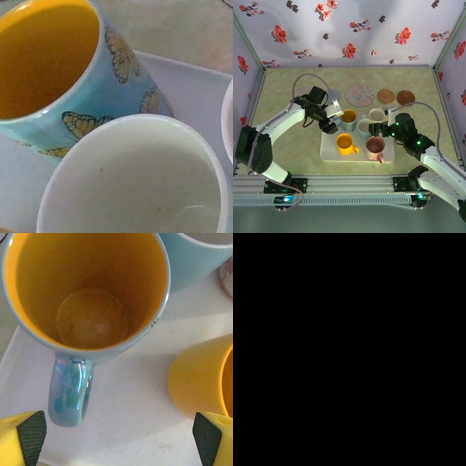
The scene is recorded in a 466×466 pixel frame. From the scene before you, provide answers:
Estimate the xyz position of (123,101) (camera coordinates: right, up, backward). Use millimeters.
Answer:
(4, 9, -220)

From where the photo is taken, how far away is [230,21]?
1.032 ft

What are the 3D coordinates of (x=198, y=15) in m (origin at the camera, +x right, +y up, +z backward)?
(0.070, 0.086, -0.333)

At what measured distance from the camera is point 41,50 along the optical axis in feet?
0.866

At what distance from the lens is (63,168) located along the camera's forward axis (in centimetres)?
18.8

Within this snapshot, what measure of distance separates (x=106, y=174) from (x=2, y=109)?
78mm

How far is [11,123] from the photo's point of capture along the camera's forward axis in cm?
20.1

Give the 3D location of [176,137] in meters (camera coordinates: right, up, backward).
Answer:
(0.027, -0.009, -0.179)

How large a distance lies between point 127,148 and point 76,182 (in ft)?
0.091

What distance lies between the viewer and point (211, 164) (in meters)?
0.168

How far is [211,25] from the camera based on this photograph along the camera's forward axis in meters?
0.322

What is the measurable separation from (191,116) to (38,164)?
0.421 feet

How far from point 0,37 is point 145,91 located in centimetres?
9.0

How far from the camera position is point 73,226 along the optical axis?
0.627ft

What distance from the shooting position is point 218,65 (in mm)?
303

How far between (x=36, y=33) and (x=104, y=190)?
0.358 feet

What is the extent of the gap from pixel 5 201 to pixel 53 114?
0.524 ft

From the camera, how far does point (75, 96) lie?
0.195m
